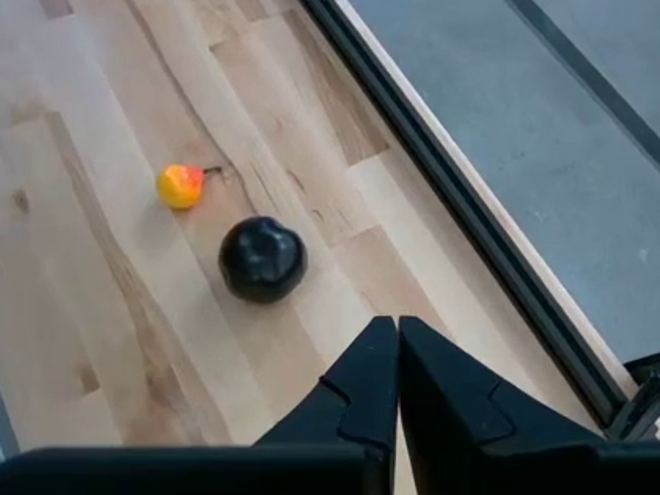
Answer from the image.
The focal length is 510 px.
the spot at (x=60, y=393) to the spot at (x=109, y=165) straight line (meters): 0.169
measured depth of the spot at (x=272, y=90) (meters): 0.435
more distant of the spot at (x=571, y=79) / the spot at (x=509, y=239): spot at (x=571, y=79)
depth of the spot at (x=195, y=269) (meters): 0.367
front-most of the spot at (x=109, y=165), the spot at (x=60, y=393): spot at (x=60, y=393)
